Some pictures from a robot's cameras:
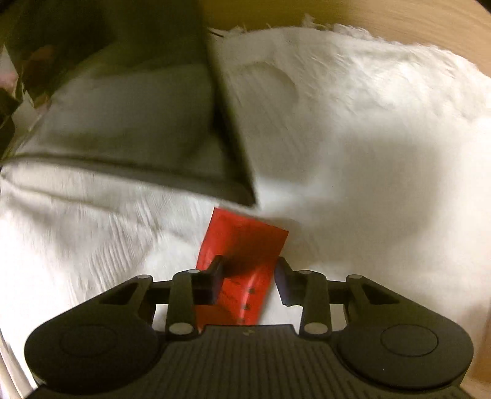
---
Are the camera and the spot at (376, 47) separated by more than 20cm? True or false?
false

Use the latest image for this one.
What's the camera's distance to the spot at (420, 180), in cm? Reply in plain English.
The spot at (420, 180) sits about 13.5cm away.

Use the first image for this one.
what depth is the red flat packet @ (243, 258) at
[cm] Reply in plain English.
Depth: 13.0cm.

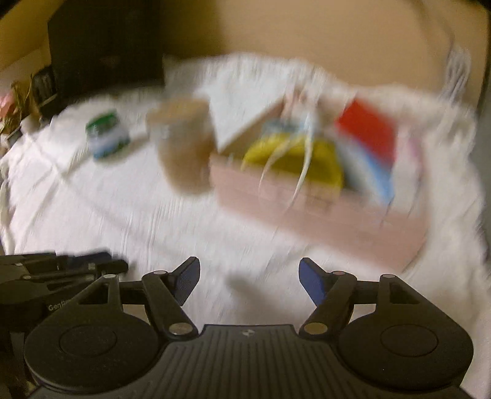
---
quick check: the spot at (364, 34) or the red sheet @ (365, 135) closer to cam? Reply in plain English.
the red sheet @ (365, 135)

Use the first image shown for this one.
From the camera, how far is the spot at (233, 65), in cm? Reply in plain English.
Estimated at 12.7cm.

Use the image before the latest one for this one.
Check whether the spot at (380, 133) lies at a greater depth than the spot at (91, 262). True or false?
false

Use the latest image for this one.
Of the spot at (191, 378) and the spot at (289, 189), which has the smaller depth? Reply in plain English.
Should be the spot at (191, 378).

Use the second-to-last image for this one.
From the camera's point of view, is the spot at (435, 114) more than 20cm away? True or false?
false

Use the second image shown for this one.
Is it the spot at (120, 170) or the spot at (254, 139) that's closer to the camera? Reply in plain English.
Pretty sure it's the spot at (254, 139).

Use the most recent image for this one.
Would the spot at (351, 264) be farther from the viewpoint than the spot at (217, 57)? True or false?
false

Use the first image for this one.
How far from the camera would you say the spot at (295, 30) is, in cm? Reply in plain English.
Its depth is about 11.0cm.

